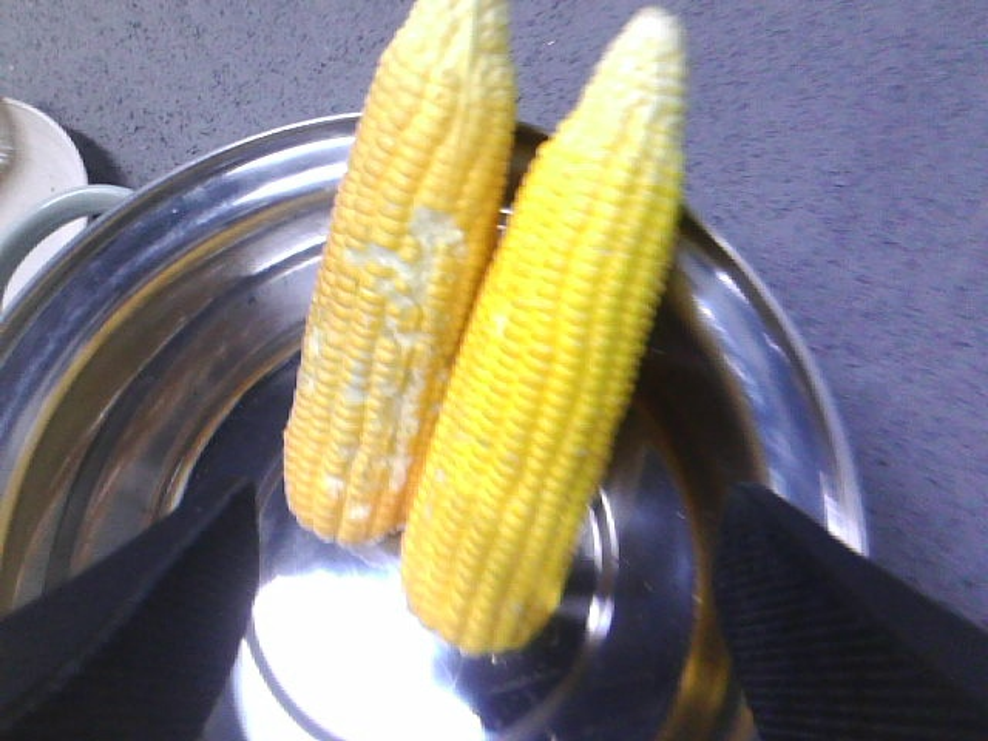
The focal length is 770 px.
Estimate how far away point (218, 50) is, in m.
0.45
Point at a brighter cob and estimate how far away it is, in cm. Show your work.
Position in the image: (558, 331)
Opposite edges: (478, 303), (639, 357)
Apparent size = √((639 - 478)² + (357 - 303)²) = 170 px
Real size ≈ 4.4 cm
Distance = focal length × real size / apparent size = 770 × 4.4 / 170 = 19.9 cm
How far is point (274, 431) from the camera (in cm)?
28.5
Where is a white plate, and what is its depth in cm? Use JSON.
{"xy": [47, 165], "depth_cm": 40.3}
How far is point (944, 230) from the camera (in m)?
0.35
